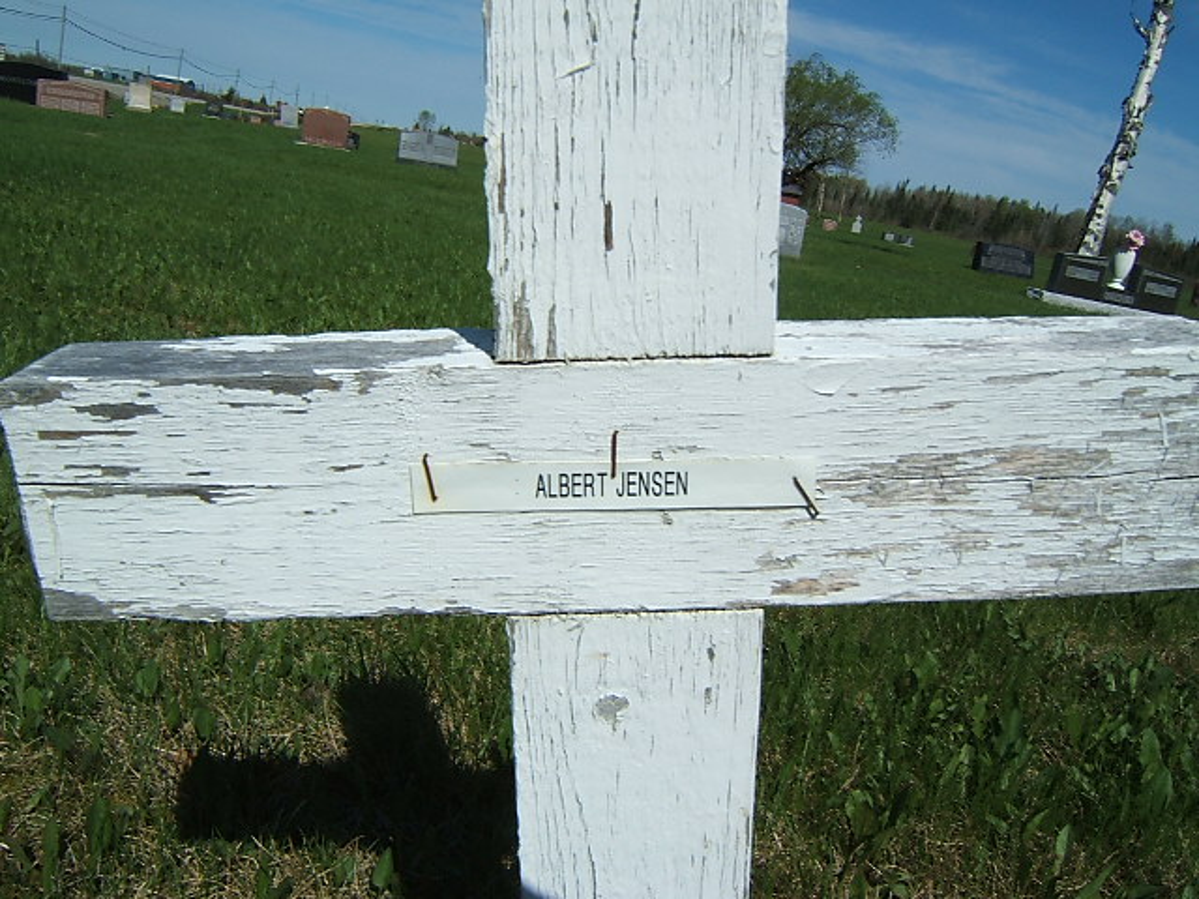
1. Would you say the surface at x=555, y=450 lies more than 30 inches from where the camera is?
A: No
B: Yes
A
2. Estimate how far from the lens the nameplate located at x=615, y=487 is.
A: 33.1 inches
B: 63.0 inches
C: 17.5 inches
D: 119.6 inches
C
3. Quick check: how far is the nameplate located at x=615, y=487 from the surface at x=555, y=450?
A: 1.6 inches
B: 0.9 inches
B
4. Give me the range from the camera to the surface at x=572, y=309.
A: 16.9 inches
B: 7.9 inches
A
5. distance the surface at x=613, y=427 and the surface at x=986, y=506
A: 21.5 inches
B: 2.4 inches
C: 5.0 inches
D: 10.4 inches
C
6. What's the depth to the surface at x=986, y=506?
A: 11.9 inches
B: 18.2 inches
B
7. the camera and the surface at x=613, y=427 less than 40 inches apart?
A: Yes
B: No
A
